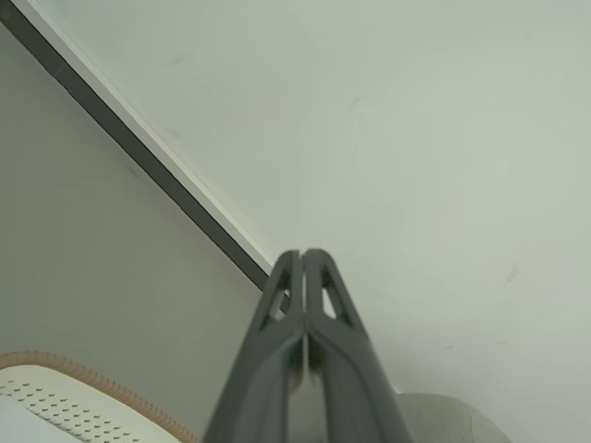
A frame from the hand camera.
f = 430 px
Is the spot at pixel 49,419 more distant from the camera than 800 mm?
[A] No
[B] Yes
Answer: A
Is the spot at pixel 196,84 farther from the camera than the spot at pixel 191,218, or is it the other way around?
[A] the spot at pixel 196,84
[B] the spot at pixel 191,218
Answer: B
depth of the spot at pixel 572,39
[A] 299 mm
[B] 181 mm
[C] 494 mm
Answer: C
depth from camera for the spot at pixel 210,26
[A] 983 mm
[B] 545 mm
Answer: B
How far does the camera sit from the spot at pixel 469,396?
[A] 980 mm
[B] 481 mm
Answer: A
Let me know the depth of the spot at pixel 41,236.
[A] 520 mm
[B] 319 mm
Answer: A
